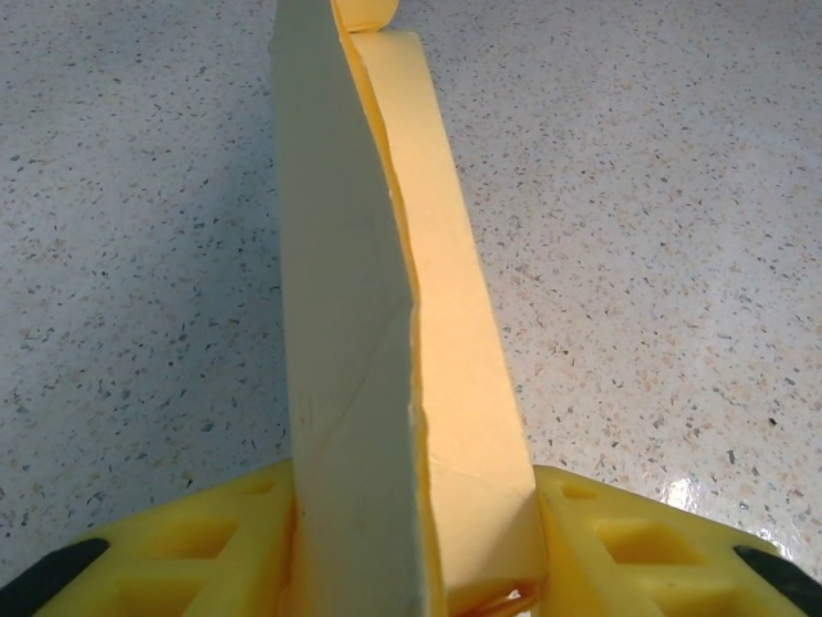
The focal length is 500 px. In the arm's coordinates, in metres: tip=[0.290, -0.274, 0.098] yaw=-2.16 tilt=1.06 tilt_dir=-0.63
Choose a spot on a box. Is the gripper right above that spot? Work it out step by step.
Box: pixel (387, 323)
Where the gripper would land: (417, 491)
Gap right in the picture ≈ -0.007 m
Gap up in the picture ≈ 0.016 m
Picture right, in the arm's axes = (cos(yaw), sin(yaw)) = (cos(-2.16), sin(-2.16)) = (-0.556, -0.831)
Picture up, in the arm's axes = (-sin(yaw), cos(yaw)) = (0.831, -0.556)
Move = gap right * picture right + gap up * picture up = -0.007 * (-0.556, -0.831) + 0.016 * (0.831, -0.556) = (0.017, -0.003) m
Target = tip + move = (0.290, -0.274) + (0.017, -0.003) = (0.307, -0.277) m
Length of the move = sqrt(0.017^2 + (-0.003)^2) = 0.017 m
Lined up (within 0.02 m)? 0.017 < 0.02, so yes
